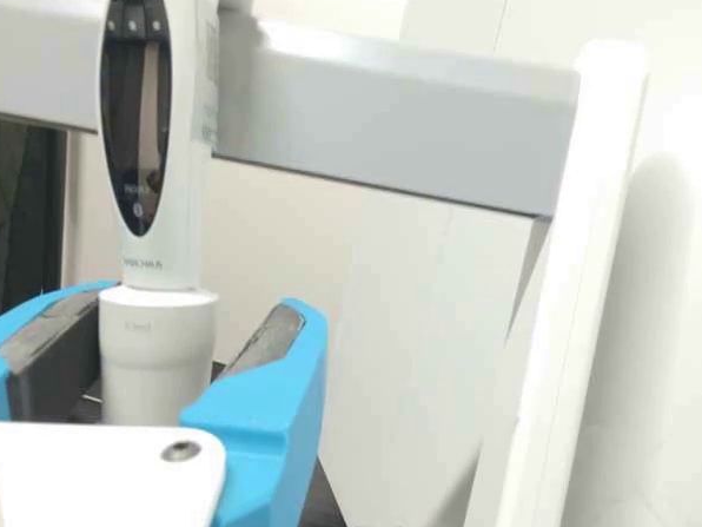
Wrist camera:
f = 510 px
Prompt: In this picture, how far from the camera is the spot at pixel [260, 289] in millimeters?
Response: 1006 millimetres.

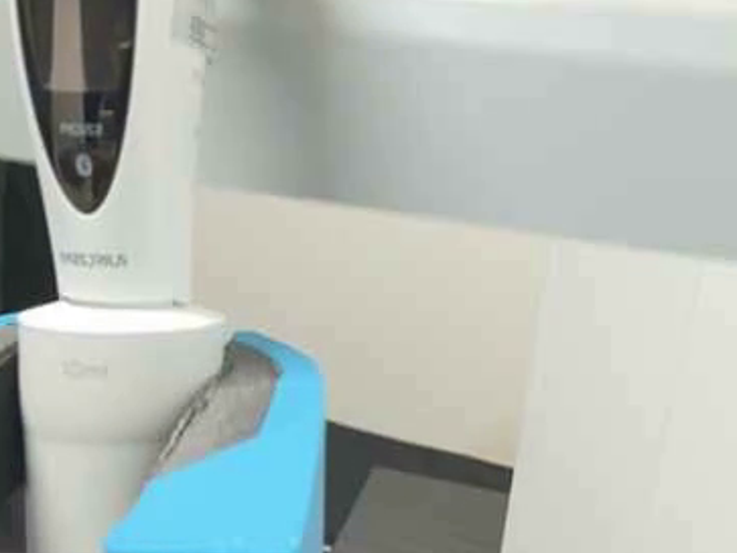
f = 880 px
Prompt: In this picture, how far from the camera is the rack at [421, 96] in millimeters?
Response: 192 millimetres.

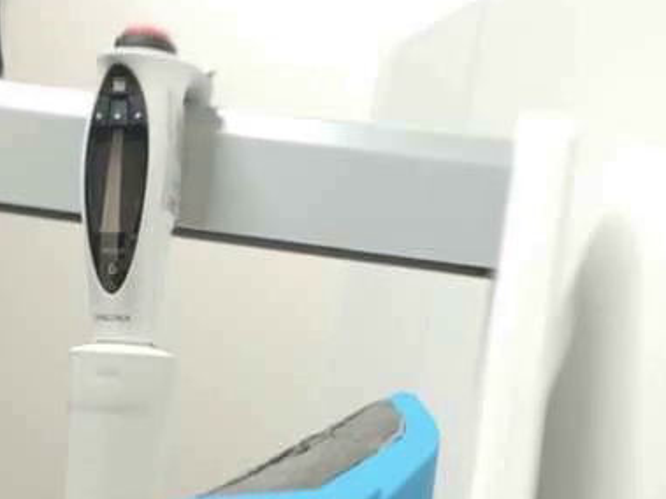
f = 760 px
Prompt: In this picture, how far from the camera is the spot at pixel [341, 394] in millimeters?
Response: 550 millimetres.

